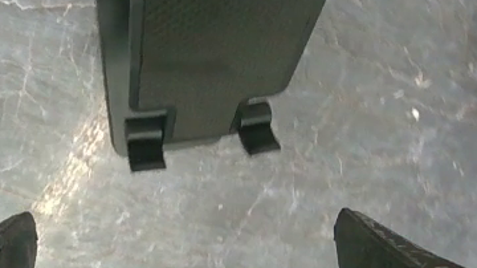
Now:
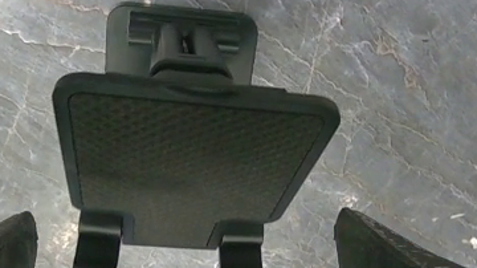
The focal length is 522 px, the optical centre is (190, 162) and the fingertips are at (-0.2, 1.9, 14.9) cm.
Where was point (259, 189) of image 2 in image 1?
[273, 59]
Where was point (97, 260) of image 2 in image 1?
[152, 156]
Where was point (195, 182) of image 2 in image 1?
[228, 62]
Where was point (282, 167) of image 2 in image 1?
[292, 34]
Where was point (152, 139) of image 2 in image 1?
[201, 24]
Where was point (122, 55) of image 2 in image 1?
[112, 5]
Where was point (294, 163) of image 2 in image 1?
[300, 29]
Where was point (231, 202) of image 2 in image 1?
[252, 77]
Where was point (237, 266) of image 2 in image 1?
[258, 139]
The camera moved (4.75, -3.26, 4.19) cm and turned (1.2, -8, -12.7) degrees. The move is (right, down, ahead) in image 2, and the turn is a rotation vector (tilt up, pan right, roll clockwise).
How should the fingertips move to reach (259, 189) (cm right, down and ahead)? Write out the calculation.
Match in image 1: (273, 59)
Lens distortion: small
With the camera's turn undone = (273, 59) rotated by (-1.2, 8, 12.7) degrees = (369, 96)
Disparity in x = 369 - 259 = 110 px
Pixels from centre = 369 - 190 = 179 px
Depth = (focal length × move right - pixels from centre × move ahead) / disparity = (522 × 4.75 - 179 × 4.19) / 110 = (2479.5 - 750.01) / 110 = 1729.49 / 110 = 15.7 cm
Right of the camera = (x - centre x) × depth / focal length = (259 - 190) × 15.7 / 522 = 2.1 cm
Down from the camera = (y - centre y) × depth / focal length = (189 - 162) × 15.7 / 522 = 0.8 cm
From the fingertips = (right, down, depth) - fingertips = (2.1, 0.8, 15.7) - (-0.2, 1.9, 14.9) = (2.3, -1.1, 0.8) cm
Between the fingers? maybe
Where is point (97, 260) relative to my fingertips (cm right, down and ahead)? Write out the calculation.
Match in image 1: (152, 156)
Lens distortion: small
With the camera's turn undone = (152, 156) rotated by (-1.2, 8, 12.7) degrees = (225, 167)
Disparity in x = 225 - 97 = 128 px
Pixels from centre = 225 - 190 = 35 px
Depth = (focal length × move right - pixels from centre × move ahead) / disparity = (522 × 4.75 - 35 × 4.19) / 128 = (2479.5 - 146.65) / 128 = 2332.85 / 128 = 18.2 cm
Right of the camera = (x - centre x) × depth / focal length = (97 - 190) × 18.2 / 522 = -3.2 cm
Down from the camera = (y - centre y) × depth / focal length = (260 - 162) × 18.2 / 522 = 3.4 cm
From the fingertips = (right, down, depth) - fingertips = (-3.2, 3.4, 18.2) - (-0.2, 1.9, 14.9) = (-3.0, 1.5, 3.3) cm
Between the fingers? no
